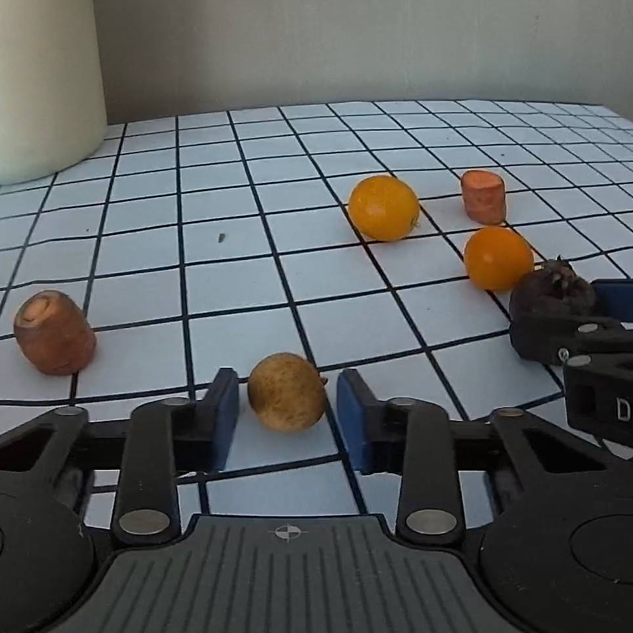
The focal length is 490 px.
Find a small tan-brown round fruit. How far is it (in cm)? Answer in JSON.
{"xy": [287, 388], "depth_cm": 14.8}
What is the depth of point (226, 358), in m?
0.19
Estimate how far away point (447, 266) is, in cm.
23.8
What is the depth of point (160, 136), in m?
0.39
